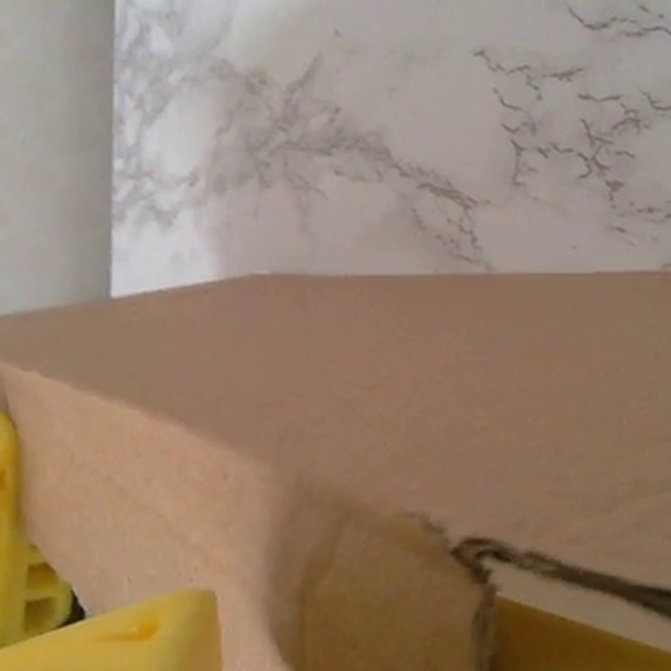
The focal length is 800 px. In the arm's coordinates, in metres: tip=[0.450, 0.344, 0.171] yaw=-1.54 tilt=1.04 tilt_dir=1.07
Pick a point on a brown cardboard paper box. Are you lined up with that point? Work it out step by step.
Brown cardboard paper box: at (349, 457)
Where the gripper would land, going straight down: (339, 631)
Gap right in the image ≈ 0.001 m
Gap up in the image ≈ 0.020 m
Image right, in the arm's axes = (cos(yaw), sin(yaw)) = (cos(-1.54), sin(-1.54)) = (0.031, -1.000)
Image up, in the arm's axes = (-sin(yaw), cos(yaw)) = (1.000, 0.031)
Move = gap right * image right + gap up * image up = 0.001 * (0.031, -1.000) + 0.020 * (1.000, 0.031) = (0.020, 0.000) m
Goal = tip + move = (0.450, 0.344) + (0.020, 0.000) = (0.470, 0.344) m
Distance to move = sqrt(0.020^2 + 0.000^2) = 0.02000 m
Lined up (within 0.02 m)? 0.02000 >= 0.02, so no
